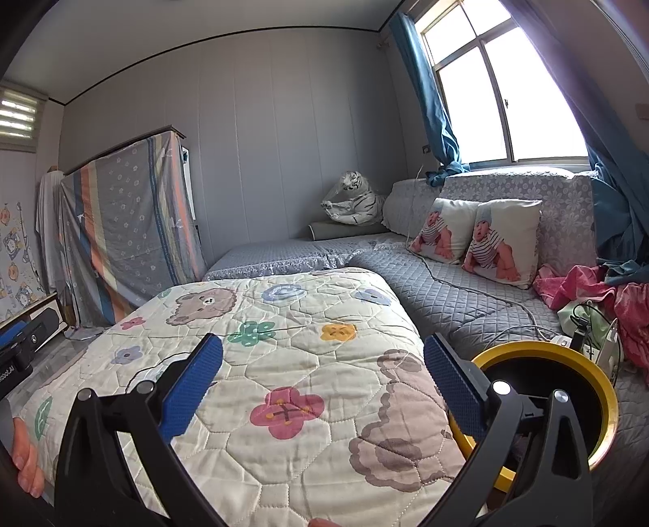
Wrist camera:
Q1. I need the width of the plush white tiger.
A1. 1.7 ft

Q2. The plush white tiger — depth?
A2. 7.4 ft

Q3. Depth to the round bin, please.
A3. 1.0 ft

